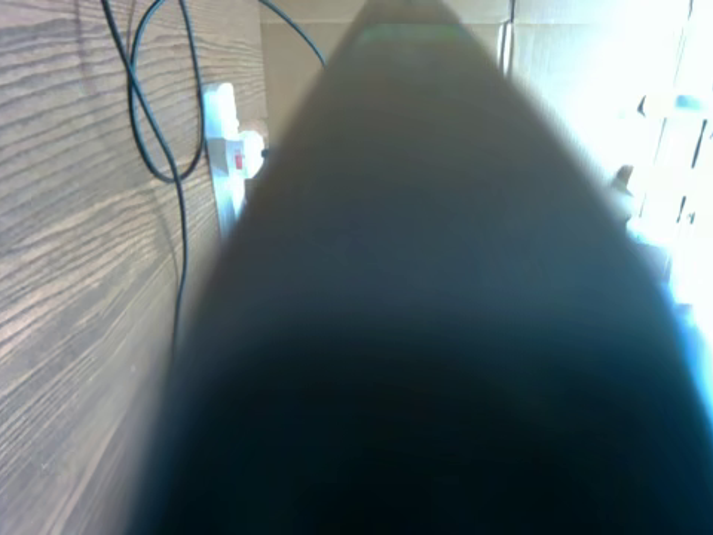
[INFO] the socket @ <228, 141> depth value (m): 0.56
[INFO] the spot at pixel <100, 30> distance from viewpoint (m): 0.35
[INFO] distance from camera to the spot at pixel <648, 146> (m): 0.92
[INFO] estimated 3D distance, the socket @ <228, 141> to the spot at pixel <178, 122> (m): 0.08
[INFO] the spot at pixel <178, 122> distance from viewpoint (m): 0.49
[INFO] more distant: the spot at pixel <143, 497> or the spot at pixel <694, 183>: spot at pixel <694, 183>
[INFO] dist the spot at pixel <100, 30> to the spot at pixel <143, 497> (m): 0.38
